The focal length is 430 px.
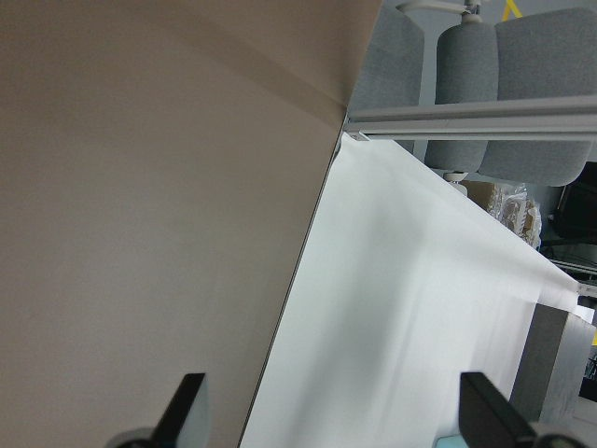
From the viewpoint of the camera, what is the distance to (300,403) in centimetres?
55.7

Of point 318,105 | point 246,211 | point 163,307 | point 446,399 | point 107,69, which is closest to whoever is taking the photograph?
point 107,69

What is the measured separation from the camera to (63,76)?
1.181ft

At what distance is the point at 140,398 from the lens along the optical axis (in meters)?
0.415

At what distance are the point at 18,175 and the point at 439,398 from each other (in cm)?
74.7

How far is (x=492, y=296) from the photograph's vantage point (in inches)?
35.87

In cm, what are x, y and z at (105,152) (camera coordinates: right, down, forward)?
(-17.3, -6.2, 38.5)

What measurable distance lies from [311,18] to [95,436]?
50.6 centimetres

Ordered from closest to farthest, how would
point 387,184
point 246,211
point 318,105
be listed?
point 246,211, point 318,105, point 387,184

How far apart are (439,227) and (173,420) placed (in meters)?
0.710

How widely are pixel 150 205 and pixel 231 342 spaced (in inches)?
6.96

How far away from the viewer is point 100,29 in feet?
1.233

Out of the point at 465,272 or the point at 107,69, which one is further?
the point at 465,272

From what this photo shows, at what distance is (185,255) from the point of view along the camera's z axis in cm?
43.9

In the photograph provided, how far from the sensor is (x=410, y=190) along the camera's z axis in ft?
2.296

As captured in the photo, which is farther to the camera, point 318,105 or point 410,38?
point 410,38

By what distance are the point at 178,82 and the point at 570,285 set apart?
1.267m

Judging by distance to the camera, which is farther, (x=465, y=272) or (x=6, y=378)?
(x=465, y=272)

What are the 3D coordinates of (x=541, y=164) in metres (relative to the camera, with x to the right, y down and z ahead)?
(0.651, -0.154, 1.152)

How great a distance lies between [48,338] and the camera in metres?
0.362

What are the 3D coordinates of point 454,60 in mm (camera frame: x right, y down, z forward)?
(423, -440, 1167)

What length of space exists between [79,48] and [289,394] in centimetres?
44.3

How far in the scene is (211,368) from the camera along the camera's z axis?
0.464 metres
